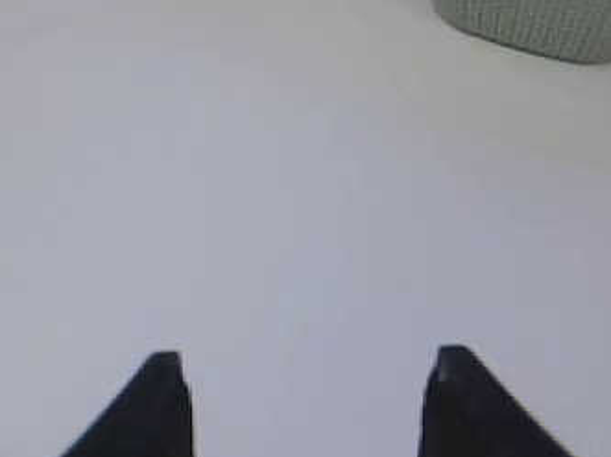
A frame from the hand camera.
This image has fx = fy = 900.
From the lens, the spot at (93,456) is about 0.09 m away.
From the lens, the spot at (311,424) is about 0.40 m away.
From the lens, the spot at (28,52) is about 0.54 m away.
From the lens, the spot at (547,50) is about 0.54 m away.
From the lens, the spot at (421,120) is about 0.51 m away.
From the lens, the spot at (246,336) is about 0.43 m away.
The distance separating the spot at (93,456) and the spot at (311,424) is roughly 0.32 m.
